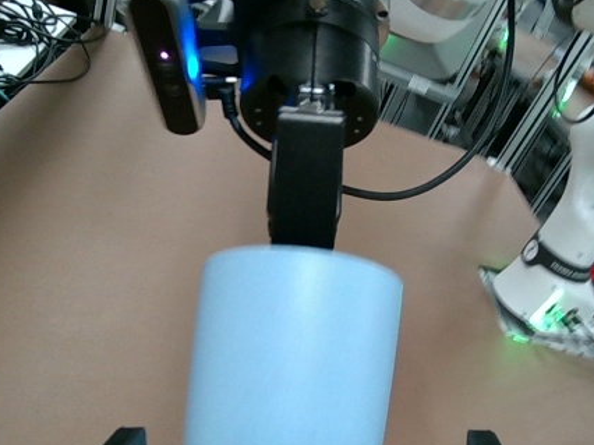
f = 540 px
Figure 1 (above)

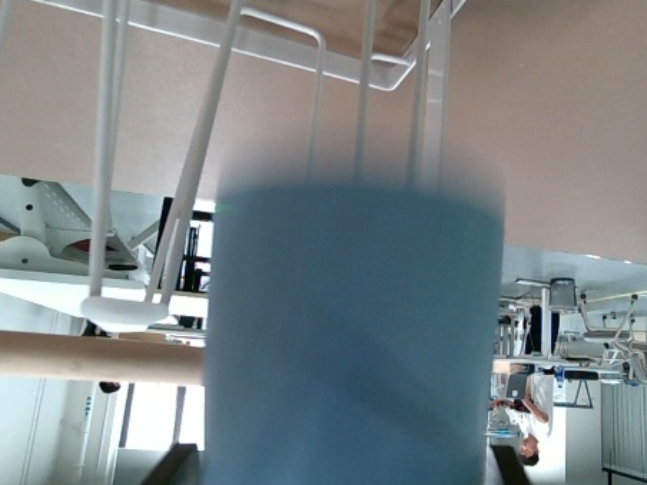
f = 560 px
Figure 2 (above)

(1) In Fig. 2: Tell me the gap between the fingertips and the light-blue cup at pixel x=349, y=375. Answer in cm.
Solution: Estimated at 7.0 cm.
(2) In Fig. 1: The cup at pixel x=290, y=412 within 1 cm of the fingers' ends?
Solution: no
